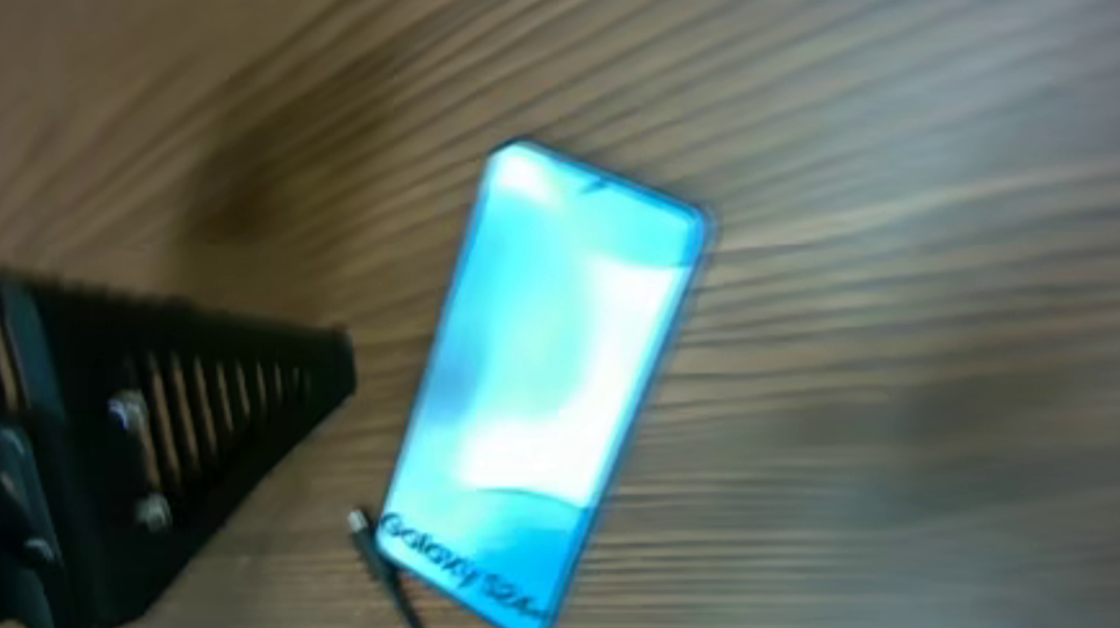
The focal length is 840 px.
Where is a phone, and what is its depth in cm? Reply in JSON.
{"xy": [585, 240], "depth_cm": 25.7}
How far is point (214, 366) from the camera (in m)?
0.17
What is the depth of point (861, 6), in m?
0.22
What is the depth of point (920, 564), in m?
0.24
